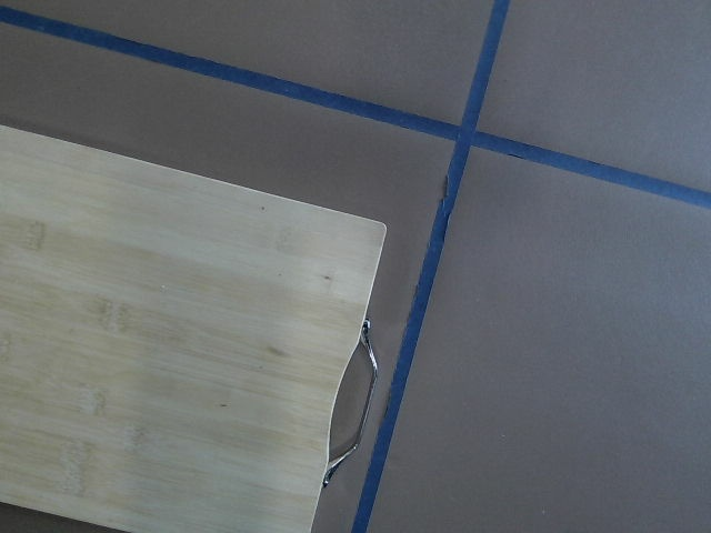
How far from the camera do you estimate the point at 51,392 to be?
338 mm

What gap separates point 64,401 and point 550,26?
41.1 cm

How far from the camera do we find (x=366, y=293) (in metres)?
0.341

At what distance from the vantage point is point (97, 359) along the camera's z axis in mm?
337

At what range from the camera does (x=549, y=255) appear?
1.164ft

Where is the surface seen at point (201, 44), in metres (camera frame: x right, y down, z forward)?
(-0.103, -0.147, 0.342)

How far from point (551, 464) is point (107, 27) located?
42.6 centimetres

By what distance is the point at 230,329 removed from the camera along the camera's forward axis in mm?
338

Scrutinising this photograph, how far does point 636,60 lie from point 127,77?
34.4cm

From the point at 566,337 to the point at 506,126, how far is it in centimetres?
15.2

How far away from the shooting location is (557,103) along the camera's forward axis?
350 mm

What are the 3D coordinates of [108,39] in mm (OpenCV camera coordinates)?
(-165, -150, 341)

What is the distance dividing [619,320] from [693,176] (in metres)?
0.112

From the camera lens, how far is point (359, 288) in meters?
0.340

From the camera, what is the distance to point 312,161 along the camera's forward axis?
347 mm

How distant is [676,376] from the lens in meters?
0.361

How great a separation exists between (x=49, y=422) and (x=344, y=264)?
0.728 ft

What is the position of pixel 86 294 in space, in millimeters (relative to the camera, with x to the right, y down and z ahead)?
(-177, 20, 335)
